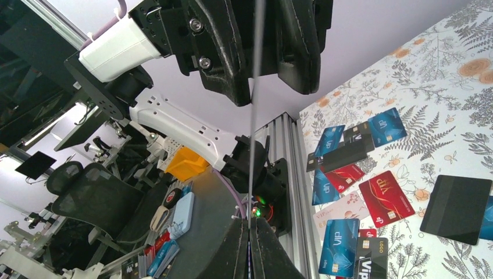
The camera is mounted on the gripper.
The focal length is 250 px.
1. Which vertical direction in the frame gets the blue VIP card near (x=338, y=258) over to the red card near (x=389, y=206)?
up
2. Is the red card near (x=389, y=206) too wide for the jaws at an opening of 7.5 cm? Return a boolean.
false
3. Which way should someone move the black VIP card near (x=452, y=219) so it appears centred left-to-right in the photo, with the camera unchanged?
left
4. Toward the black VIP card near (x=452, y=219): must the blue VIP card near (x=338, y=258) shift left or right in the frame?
right
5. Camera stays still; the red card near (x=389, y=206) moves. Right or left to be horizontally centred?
left
